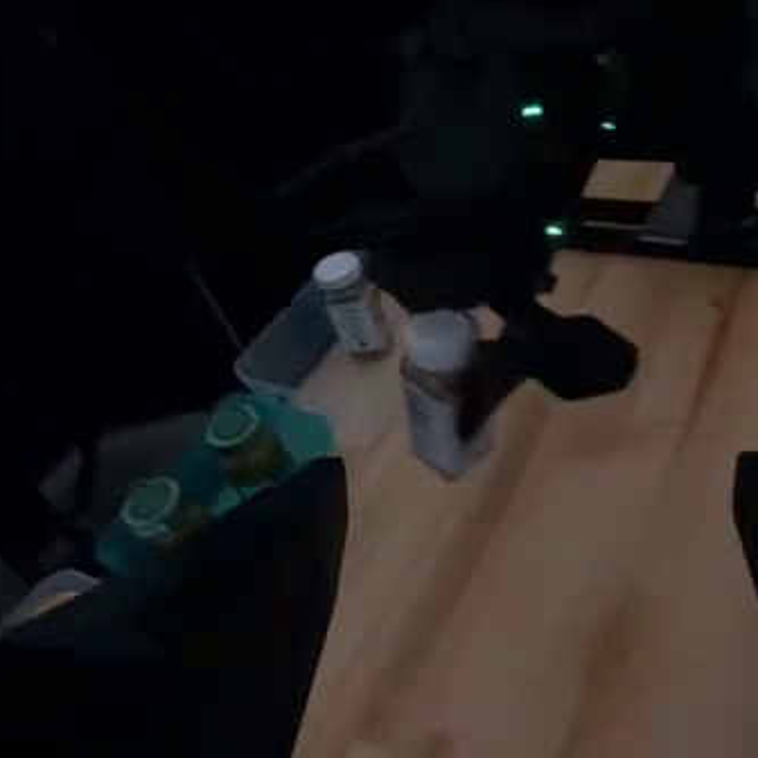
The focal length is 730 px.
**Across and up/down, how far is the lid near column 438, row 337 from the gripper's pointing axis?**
32 mm to the left and 70 mm down.

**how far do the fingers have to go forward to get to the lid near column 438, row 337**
Roughly 285 mm.

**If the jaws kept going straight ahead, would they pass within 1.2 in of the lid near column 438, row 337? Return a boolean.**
False

